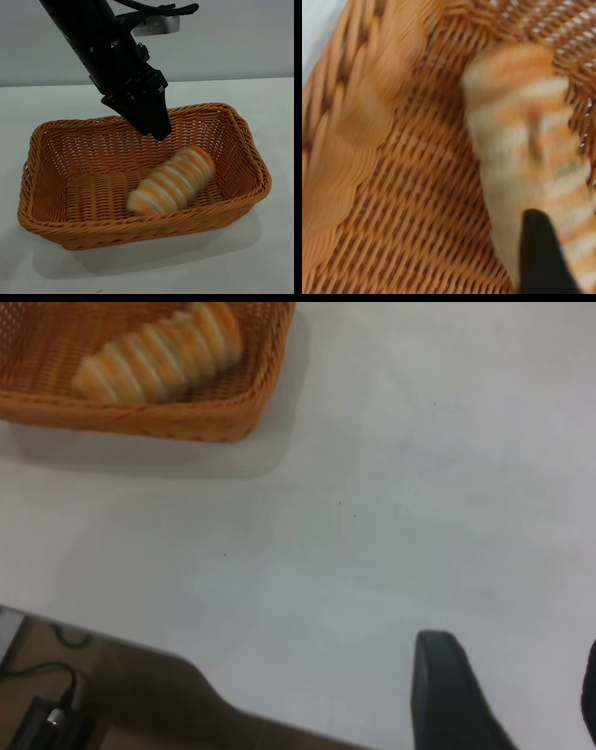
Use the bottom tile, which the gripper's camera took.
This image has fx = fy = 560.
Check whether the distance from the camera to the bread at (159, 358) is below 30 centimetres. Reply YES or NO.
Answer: NO
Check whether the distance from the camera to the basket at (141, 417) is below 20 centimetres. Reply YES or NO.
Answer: NO
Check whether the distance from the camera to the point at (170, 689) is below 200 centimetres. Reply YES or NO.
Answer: YES
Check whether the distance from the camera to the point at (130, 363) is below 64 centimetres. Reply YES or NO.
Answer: YES
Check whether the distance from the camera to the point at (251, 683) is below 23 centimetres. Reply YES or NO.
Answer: NO
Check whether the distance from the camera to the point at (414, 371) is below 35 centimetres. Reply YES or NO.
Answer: NO
